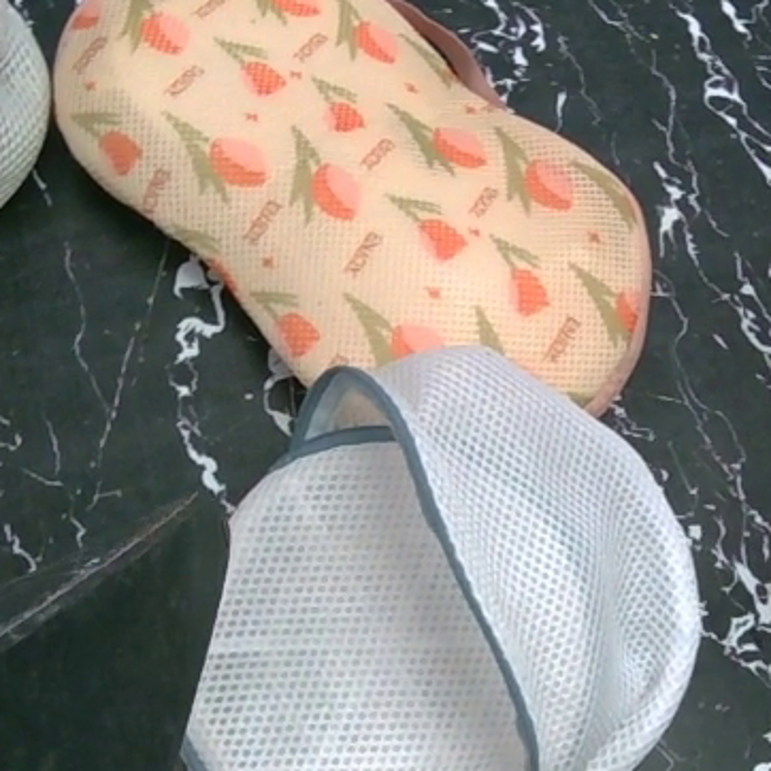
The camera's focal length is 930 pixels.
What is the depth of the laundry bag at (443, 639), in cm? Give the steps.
Physical span ≈ 18.1 cm
Edges: (236, 511), (638, 760)
Span in the image = √((638 - 236)² + (760 - 511)²) = 473 px
Depth = focal length · physical span / span in the image = 930 · 18.1 / 473 = 35.6 cm
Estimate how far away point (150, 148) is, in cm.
40.3
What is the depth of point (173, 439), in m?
0.396
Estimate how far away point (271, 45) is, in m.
0.441
